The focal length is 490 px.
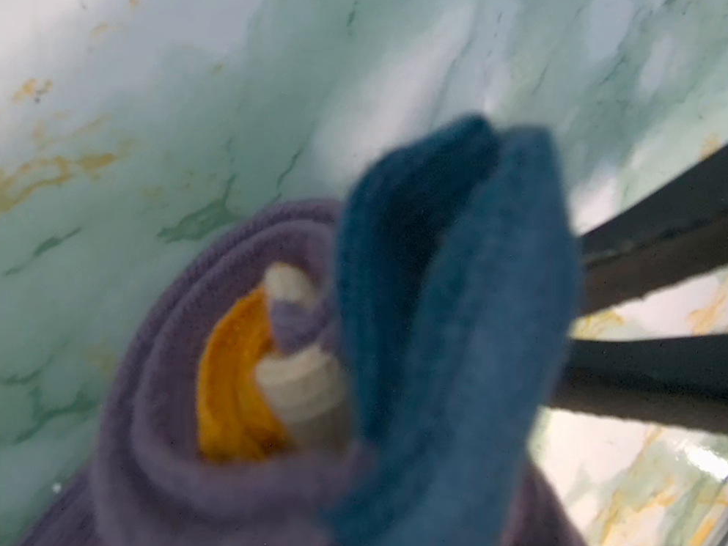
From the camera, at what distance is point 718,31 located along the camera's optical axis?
0.153 metres

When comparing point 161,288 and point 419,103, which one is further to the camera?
point 419,103

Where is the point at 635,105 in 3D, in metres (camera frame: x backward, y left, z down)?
(-0.140, -0.069, -0.042)

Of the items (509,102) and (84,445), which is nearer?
(84,445)

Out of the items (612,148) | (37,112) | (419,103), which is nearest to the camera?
(37,112)

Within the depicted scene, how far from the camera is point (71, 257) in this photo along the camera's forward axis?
72 millimetres

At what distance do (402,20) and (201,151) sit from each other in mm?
47

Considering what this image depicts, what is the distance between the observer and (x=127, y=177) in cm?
7.3

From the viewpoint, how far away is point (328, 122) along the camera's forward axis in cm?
9.1

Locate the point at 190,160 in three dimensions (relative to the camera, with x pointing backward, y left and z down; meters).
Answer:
(-0.079, 0.029, -0.018)

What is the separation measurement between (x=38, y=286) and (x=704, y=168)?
9.5 cm

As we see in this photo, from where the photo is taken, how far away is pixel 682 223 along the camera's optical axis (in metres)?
0.071

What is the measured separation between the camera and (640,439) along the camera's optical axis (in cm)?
18.0

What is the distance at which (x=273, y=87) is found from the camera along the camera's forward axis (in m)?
0.084

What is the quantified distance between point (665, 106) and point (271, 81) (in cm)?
11.6

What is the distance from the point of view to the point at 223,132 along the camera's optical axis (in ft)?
0.265

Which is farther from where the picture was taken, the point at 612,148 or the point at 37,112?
the point at 612,148

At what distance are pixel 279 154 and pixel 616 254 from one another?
2.10 inches

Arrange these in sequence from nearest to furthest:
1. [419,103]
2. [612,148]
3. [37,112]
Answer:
[37,112]
[419,103]
[612,148]

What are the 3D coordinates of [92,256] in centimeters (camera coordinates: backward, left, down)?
(-7.4, 4.4, -0.2)

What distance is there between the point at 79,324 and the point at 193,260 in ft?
0.069

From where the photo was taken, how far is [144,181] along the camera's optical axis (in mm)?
75
